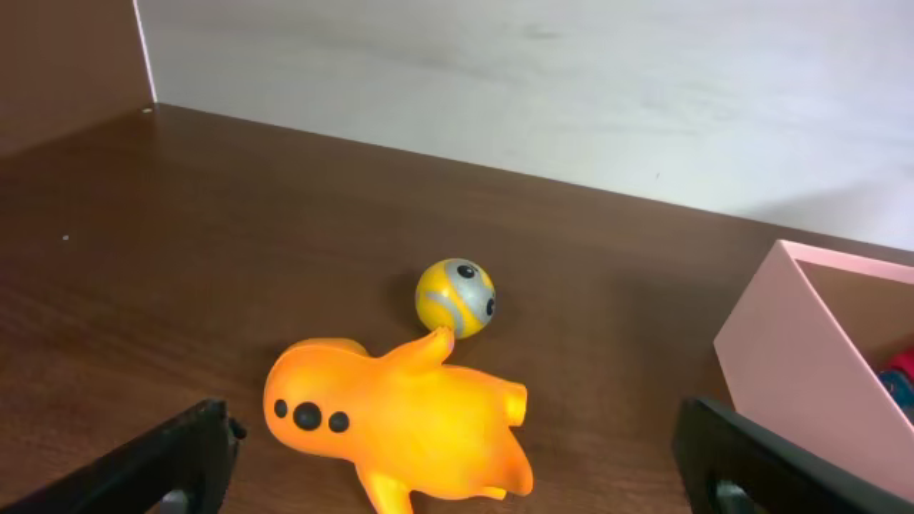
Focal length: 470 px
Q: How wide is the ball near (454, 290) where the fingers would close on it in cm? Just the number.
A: 5.4
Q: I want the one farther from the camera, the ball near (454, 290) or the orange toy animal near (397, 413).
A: ball
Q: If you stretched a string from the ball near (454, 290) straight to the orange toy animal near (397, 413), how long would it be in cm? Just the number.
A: 10.8
